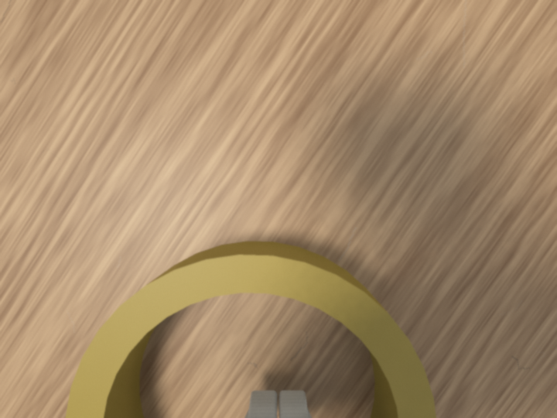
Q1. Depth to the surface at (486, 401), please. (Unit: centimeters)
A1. 11.5

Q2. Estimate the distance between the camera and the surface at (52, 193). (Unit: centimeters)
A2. 11.2

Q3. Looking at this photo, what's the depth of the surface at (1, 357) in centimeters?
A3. 11.4

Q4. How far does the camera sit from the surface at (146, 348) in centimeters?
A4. 11.4

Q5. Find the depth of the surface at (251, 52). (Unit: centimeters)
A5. 10.9

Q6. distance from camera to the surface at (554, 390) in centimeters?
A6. 11.4

